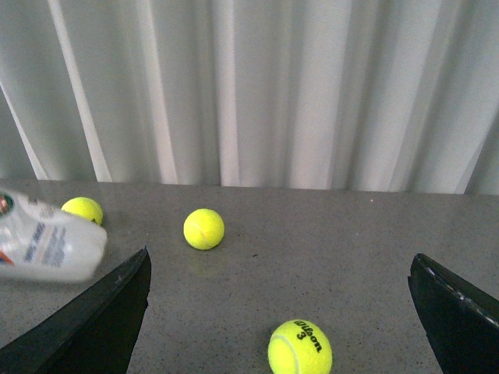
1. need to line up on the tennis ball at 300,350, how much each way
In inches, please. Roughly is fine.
2 right / 9 down
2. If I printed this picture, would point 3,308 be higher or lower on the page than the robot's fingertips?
lower
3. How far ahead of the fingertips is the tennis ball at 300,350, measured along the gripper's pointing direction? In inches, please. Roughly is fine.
4
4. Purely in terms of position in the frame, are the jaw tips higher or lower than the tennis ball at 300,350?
higher
